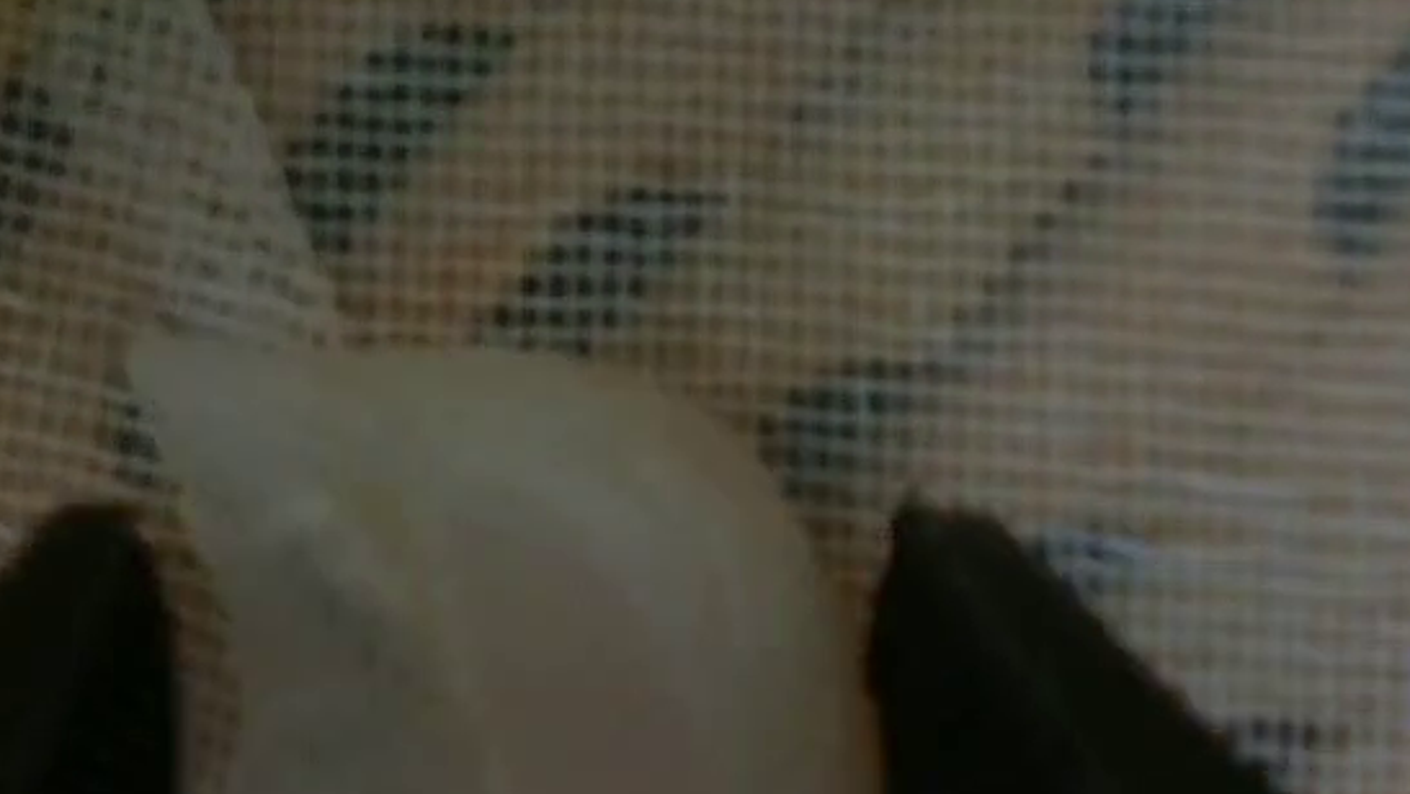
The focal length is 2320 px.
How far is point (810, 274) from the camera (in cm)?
11.4
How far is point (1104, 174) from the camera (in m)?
0.115
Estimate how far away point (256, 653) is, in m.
0.111
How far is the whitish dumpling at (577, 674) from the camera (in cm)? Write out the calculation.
True span ≈ 3.0 cm
Edges: (235, 674), (859, 674)
Span in pixels = 859 - 235 = 624 px
Depth = focal length × true span / span in pixels = 2320 × 3.0 / 624 = 11.2 cm
